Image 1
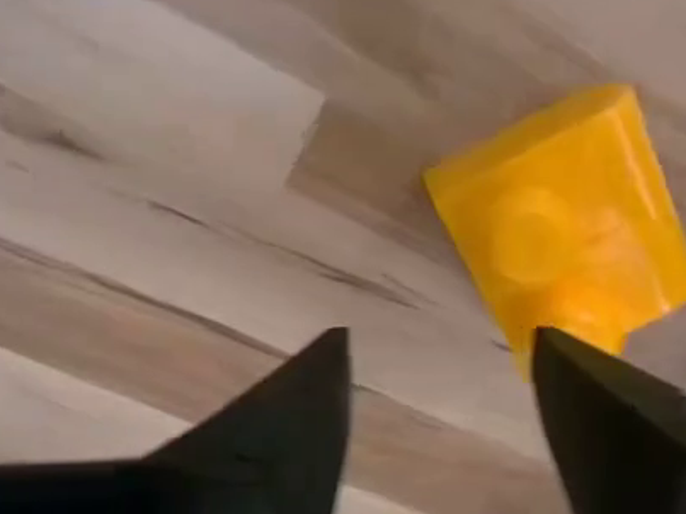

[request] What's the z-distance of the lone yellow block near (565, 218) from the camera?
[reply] Estimated at 141 mm.
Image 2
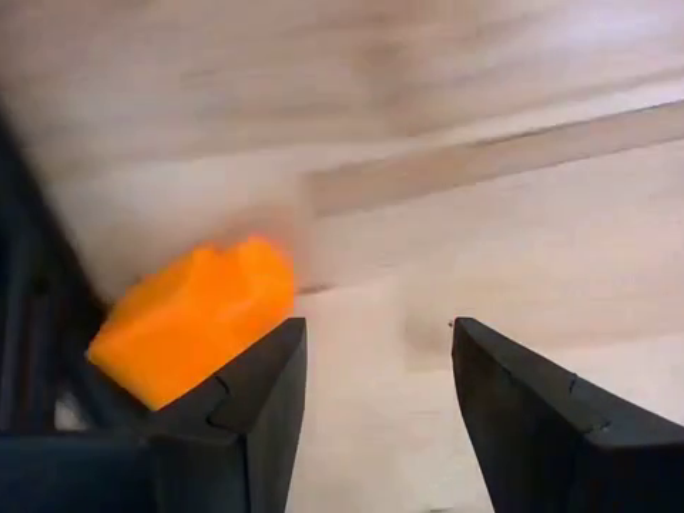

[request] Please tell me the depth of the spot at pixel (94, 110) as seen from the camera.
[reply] Roughly 139 mm.
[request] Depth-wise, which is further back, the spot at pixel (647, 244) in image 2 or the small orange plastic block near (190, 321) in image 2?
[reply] Probably the spot at pixel (647, 244) in image 2.
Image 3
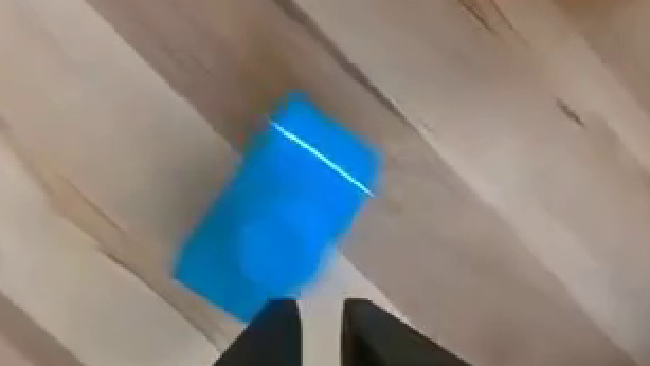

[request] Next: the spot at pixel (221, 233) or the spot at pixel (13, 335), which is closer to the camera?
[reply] The spot at pixel (221, 233) sits closer.
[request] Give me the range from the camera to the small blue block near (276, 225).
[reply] Approximately 178 mm.
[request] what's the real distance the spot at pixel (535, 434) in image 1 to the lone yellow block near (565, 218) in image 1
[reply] It comes to 113 mm.
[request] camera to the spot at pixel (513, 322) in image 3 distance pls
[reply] Around 236 mm.
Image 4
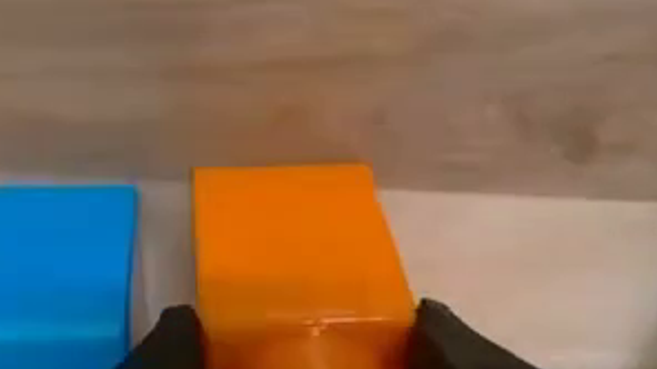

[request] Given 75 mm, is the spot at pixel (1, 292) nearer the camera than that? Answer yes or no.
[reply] no
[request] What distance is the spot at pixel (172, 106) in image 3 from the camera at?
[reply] Depth: 211 mm.
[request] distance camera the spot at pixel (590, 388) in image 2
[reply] That's 71 mm.
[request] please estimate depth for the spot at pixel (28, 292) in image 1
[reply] It's roughly 200 mm from the lens.
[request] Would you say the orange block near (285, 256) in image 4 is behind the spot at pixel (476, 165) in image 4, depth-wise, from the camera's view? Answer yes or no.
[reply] no
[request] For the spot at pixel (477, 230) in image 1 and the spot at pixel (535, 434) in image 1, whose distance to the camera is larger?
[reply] The spot at pixel (535, 434) in image 1 is deeper.
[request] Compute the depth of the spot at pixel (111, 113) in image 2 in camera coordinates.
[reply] Depth: 140 mm.
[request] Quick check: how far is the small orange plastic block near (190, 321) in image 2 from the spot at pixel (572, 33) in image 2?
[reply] Roughly 134 mm.
